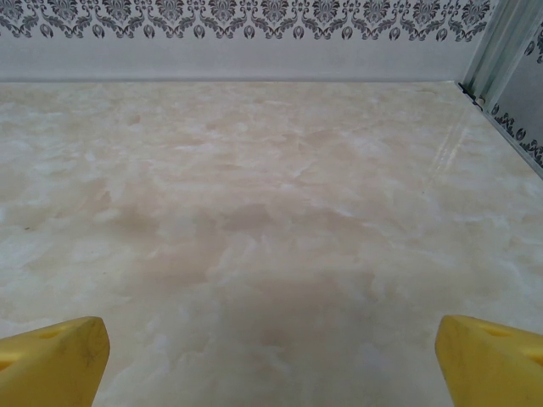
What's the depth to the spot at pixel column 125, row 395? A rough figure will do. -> About 16cm.
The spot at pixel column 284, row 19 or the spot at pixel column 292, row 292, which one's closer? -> The spot at pixel column 292, row 292.
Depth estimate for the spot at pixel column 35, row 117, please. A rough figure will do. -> About 33cm.
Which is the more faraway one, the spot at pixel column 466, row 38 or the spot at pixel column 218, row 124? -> The spot at pixel column 466, row 38.
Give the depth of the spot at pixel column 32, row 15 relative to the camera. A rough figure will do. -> About 37cm.
